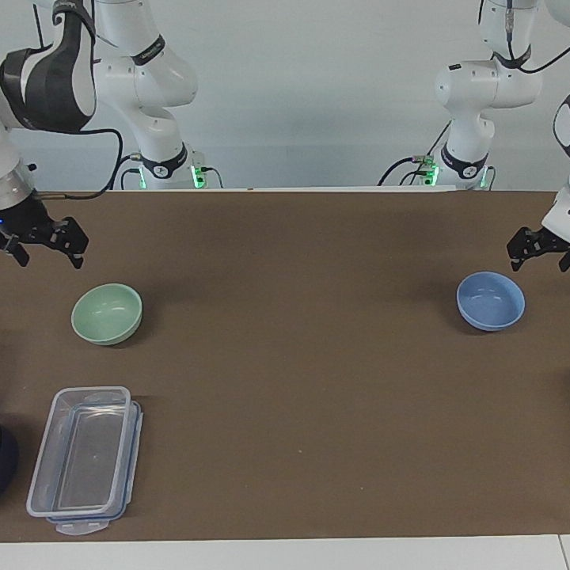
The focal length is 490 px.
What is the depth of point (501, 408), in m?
0.919
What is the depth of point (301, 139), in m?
1.874
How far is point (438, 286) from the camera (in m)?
1.084
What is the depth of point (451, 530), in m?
0.791
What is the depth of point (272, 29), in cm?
152.9
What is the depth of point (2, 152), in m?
0.621
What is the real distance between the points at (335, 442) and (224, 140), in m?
1.348
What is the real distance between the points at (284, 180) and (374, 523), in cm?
151.3
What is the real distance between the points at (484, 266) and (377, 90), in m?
0.901
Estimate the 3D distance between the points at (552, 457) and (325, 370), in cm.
43.6
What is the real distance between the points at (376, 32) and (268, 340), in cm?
111.2
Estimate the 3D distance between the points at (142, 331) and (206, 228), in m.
0.303
